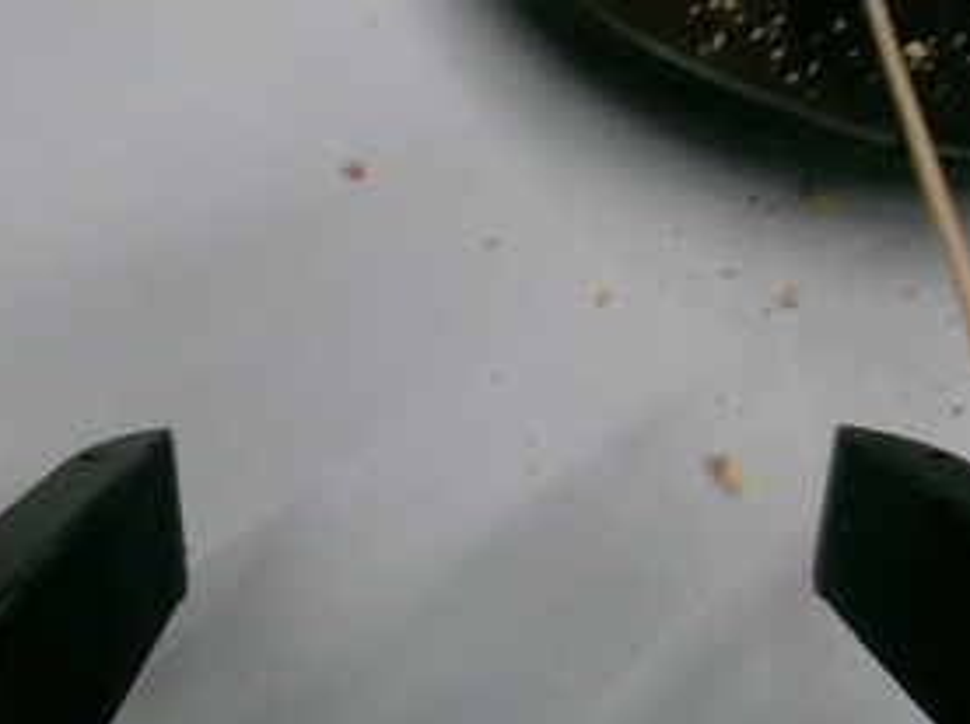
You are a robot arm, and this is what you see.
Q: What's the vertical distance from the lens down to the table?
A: approximately 11.5 cm
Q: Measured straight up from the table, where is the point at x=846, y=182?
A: approximately 0.0 cm
